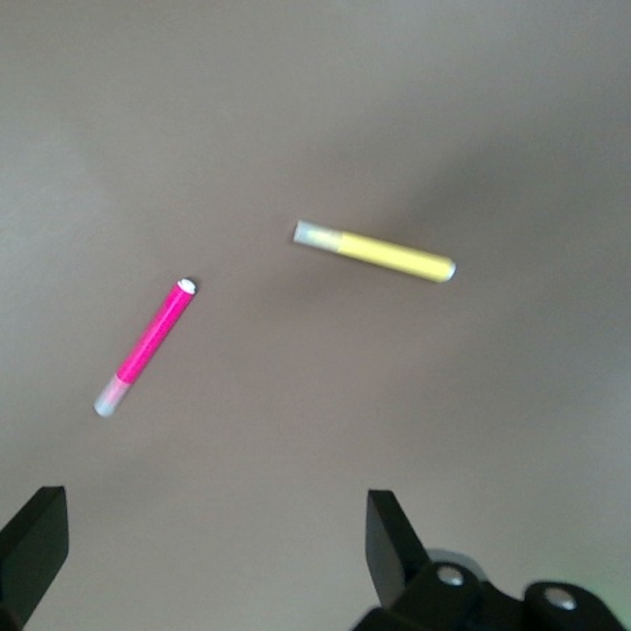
Must the jaws be moved left so they line up with the yellow pen at <429, 266>? (yes/no)
no
State the lateral offset of the magenta-pink pen at <180, 296> with respect to the gripper tips. (in cm) Roughly is fine. Don't use digits.
left five centimetres
In the approach direction, what's the distance between the fingertips and the yellow pen at <429, 266> (cm)? Roughly is fine. Don't use digits.
twenty-five centimetres
Along the gripper's axis, how far is the magenta-pink pen at <180, 296> ahead of the jaws (cm)? Roughly is fine. Don't use digits.
twenty-four centimetres
